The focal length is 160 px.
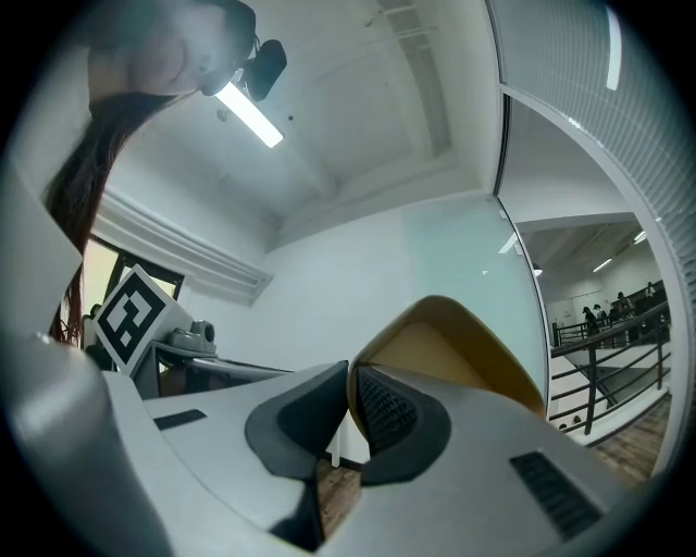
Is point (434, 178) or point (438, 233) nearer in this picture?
point (438, 233)

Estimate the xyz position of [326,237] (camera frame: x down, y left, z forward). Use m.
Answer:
(-0.579, 0.318, 2.153)

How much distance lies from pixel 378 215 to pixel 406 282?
899 mm

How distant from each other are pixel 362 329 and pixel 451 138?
284.9 cm

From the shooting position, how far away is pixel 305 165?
6.707 feet

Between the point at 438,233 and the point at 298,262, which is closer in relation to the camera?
the point at 438,233

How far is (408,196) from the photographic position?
6.575 ft

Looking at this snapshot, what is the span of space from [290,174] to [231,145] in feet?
3.37

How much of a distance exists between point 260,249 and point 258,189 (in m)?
1.06

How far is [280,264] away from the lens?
2.45 metres

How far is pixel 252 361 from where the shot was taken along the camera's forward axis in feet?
6.61

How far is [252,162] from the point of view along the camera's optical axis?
79.15 inches

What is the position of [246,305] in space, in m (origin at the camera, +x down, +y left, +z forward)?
(0.390, 1.701, 2.434)

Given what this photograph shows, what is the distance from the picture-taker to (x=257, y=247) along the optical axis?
2.67 metres

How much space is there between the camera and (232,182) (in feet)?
7.31

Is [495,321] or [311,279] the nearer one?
[495,321]

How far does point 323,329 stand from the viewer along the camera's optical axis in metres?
1.69
